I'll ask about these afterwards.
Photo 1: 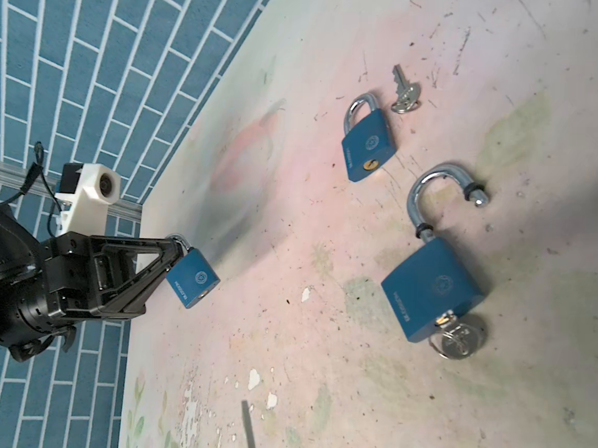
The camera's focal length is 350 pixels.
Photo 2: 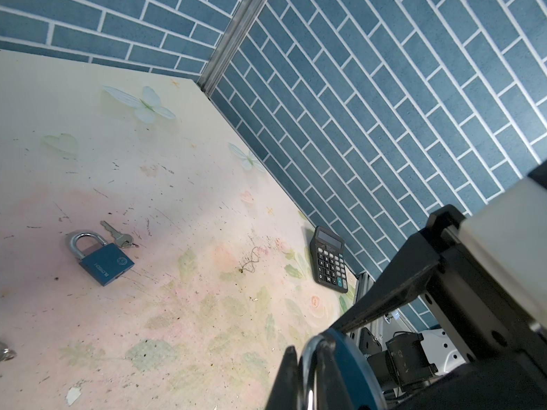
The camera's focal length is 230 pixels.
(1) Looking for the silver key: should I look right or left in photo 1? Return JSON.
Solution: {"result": "right"}
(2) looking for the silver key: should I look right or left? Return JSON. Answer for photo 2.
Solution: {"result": "left"}
